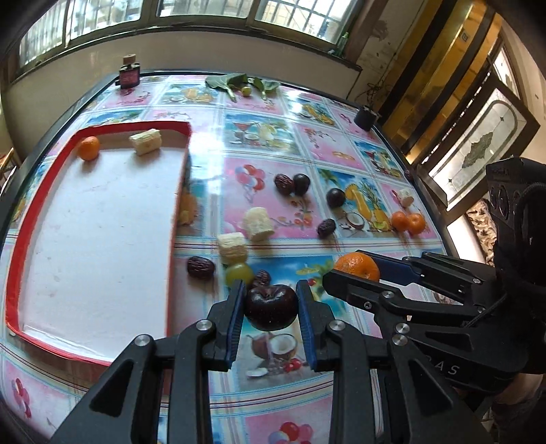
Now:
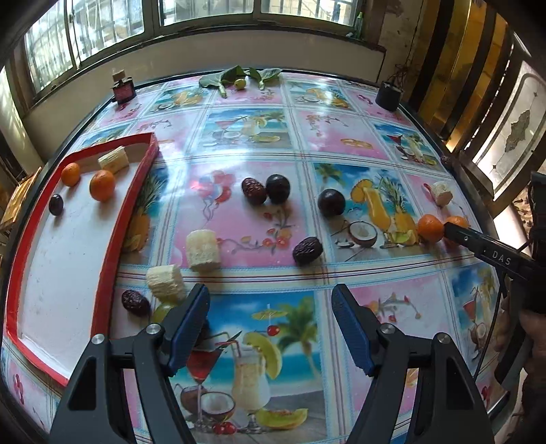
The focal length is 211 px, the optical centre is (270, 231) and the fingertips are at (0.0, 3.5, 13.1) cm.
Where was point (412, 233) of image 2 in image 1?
[386, 223]
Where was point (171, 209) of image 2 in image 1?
[216, 191]
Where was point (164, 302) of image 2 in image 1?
[234, 263]
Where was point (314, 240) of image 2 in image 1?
[331, 221]
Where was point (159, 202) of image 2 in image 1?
[202, 184]
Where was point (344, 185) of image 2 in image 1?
[339, 187]
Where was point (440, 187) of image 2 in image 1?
[404, 193]
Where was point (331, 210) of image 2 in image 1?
[336, 203]
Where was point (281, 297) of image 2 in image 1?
[313, 259]
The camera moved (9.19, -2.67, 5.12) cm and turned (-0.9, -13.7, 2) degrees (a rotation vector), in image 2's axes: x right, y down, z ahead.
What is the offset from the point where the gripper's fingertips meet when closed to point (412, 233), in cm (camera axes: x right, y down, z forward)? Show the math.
In image 1: (386, 223)
Lens distortion: large, but it has little effect on this depth
Without the rotation = (386, 223) rotated by (0.9, 13.7, -2) degrees = (463, 212)
Disparity in x = 463 − 412 = 51 px
Pixels from centre = 463 − 270 = 193 px
Depth = (focal length × move right − pixels from centre × move ahead) / disparity = (211 × 9.19 − 193 × 5.12) / 51 = (1939.09 − 988.16) / 51 = 950.93 / 51 = 18.6 cm
Right of the camera ≈ 14.9 cm
Down from the camera ≈ 0.3 cm
Offset = (right, down, depth) − fingertips = (14.9, 0.3, 18.6) − (0.0, 3.5, 13.1) = (14.9, -3.2, 5.5) cm
Between the fingers? no
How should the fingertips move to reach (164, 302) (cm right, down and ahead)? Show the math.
In image 1: (234, 263)
Lens distortion: too large to triangulate
Estimated depth ≈ 13.1 cm
Right of the camera ≈ -7.6 cm
Down from the camera ≈ 5.1 cm
Offset = (right, down, depth) − fingertips = (-7.6, 5.1, 13.1) − (0.0, 3.5, 13.1) = (-7.6, 1.6, 0.0) cm
Between the fingers? no
